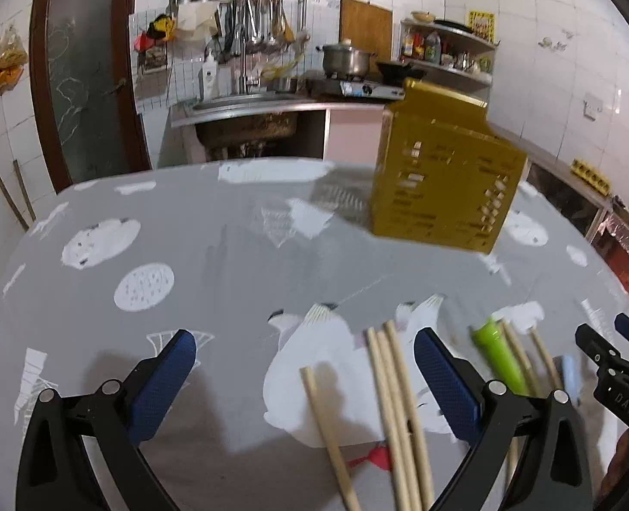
The camera sees point column 286, row 342 at a depth of 0.18 m.
The depth gap between point column 385, row 391 and the farther point column 236, row 115 is 0.67 m.
The camera sees point column 247, row 251 at a depth of 0.25 m.
The range from the camera to point column 296, row 81 is 1.24 m.
Point column 296, row 81 and point column 385, row 391 sit about 1.51 m from each other.
The difference in camera distance, point column 346, row 172 minus point column 148, row 258, is 0.16 m.
